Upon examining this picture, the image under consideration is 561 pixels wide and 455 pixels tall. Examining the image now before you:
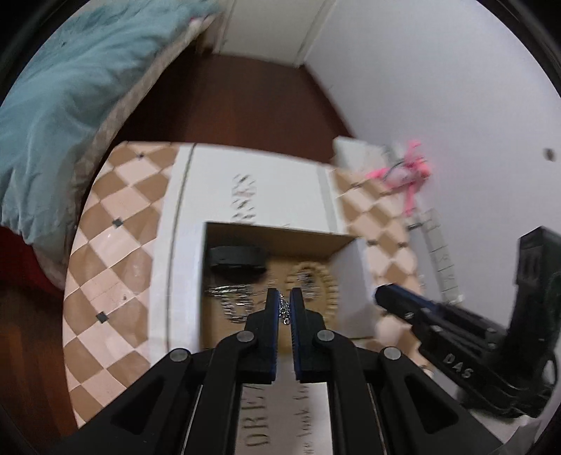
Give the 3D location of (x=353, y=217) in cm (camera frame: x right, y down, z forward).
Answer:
(12.3, -3.7, 35.7)

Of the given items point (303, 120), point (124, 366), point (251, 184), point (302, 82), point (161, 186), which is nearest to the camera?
point (124, 366)

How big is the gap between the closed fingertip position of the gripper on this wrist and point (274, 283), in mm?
131

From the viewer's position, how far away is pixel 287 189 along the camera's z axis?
0.33 metres

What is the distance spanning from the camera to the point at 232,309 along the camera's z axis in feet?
0.75

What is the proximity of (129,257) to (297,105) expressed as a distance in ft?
4.97

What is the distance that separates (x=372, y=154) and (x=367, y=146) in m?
0.05

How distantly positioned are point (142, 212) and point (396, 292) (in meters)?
0.30

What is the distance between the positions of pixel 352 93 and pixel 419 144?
689mm

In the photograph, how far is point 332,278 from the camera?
28.4 centimetres

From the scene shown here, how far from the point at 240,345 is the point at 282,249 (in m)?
0.19

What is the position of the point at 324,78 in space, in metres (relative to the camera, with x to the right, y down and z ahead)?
(0.365, -1.369, 1.445)

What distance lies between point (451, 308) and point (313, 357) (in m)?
0.16

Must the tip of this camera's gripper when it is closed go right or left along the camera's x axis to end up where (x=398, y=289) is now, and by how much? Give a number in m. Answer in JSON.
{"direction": "right", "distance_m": 0.096}

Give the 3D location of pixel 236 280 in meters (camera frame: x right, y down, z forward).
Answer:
(-0.053, 0.048, 0.241)

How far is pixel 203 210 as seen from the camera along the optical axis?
0.27 m

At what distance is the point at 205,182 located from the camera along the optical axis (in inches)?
11.35

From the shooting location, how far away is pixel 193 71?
118.8cm

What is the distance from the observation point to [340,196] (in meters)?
0.37

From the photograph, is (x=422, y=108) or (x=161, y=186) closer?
(x=161, y=186)

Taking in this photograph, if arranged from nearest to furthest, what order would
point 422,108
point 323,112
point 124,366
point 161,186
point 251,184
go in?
1. point 124,366
2. point 161,186
3. point 251,184
4. point 422,108
5. point 323,112

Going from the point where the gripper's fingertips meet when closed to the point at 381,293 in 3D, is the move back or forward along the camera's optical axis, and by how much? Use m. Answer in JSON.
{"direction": "forward", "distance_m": 0.030}

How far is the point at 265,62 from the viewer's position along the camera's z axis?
161.2 centimetres

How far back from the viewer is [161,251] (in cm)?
22.8

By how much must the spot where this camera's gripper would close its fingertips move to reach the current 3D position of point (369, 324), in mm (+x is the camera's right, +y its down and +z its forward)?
(96, 60, 77)

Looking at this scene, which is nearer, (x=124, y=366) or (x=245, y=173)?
(x=124, y=366)

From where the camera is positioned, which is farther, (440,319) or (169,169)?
(169,169)
